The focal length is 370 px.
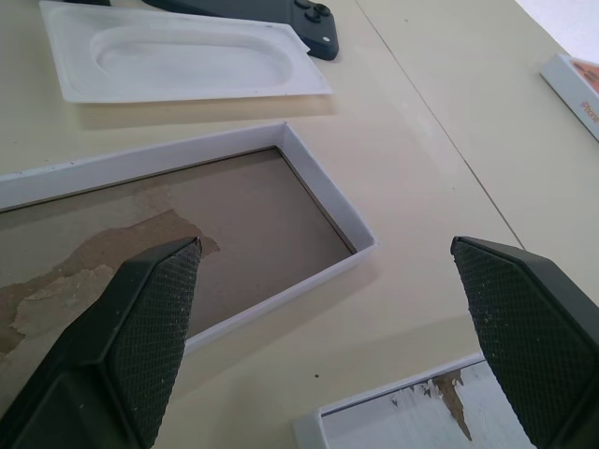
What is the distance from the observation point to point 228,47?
0.286 metres

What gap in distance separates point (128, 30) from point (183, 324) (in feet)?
0.786

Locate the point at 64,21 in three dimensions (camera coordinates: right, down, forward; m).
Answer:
(-0.144, -0.127, 0.228)

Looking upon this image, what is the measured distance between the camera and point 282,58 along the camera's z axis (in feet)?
0.975

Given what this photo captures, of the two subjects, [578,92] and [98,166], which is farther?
[578,92]

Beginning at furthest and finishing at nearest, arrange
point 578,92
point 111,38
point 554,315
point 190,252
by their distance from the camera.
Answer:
point 578,92 > point 111,38 > point 190,252 > point 554,315

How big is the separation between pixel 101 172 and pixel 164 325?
0.407 feet

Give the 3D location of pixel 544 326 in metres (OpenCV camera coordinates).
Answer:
(0.045, 0.018, 0.065)

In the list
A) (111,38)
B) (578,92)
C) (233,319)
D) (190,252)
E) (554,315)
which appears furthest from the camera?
(578,92)

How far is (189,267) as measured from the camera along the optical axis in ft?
0.309

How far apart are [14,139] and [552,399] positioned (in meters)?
0.229

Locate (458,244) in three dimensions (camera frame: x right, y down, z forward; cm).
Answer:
(4.5, 0.6, 10.1)

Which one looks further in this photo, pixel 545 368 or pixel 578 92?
pixel 578 92

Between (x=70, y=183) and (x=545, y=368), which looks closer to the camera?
(x=545, y=368)

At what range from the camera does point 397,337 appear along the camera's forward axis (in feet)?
0.642

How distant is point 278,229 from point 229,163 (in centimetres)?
5.1

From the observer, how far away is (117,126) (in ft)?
0.687

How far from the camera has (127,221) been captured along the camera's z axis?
175mm

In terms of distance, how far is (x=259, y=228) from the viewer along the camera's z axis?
203 millimetres

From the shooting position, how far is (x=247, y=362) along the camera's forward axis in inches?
6.32

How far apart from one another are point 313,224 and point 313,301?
0.159ft

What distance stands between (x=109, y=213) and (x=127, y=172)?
0.89 inches

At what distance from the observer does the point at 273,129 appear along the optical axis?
8.86 inches
